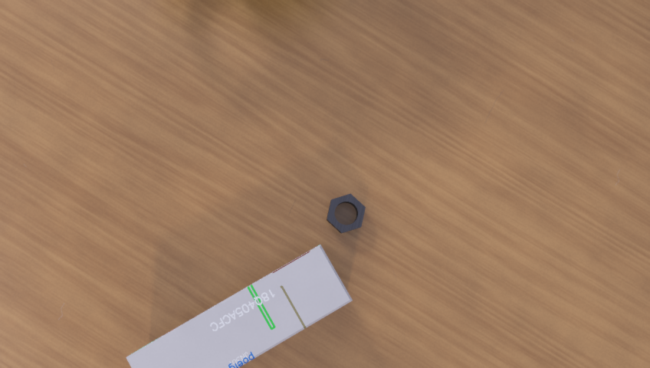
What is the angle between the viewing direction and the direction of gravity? 6°
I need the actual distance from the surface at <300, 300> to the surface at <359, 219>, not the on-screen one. 5 centimetres
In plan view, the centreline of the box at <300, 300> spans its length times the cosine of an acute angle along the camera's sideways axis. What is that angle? 30°
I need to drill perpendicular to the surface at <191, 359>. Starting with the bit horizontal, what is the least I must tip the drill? 90°
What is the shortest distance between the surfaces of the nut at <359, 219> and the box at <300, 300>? 1 centimetre
